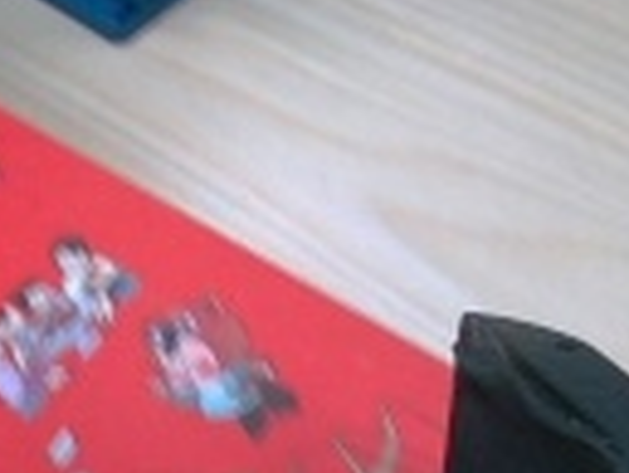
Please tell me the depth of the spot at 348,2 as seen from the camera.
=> Looks like 0.294 meters.
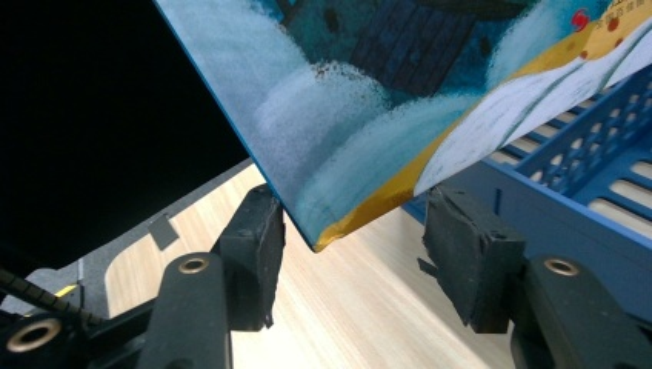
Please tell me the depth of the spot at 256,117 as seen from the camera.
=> Looks like 0.074 meters.
